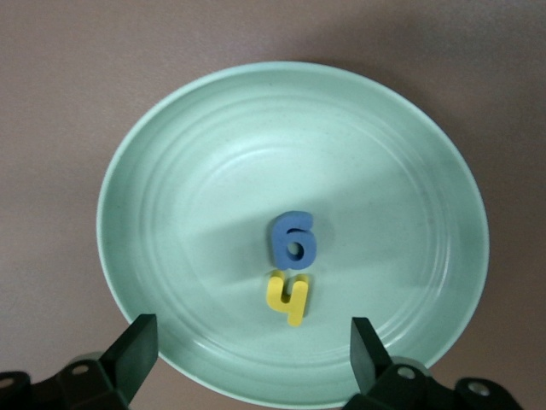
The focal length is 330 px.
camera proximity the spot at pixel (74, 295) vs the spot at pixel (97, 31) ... The spot at pixel (97, 31)
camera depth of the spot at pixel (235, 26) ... 6.2 inches
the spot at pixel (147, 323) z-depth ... 5.6 inches
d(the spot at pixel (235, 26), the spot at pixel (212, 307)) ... 6.4 inches
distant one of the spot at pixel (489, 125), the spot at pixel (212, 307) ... The spot at pixel (212, 307)
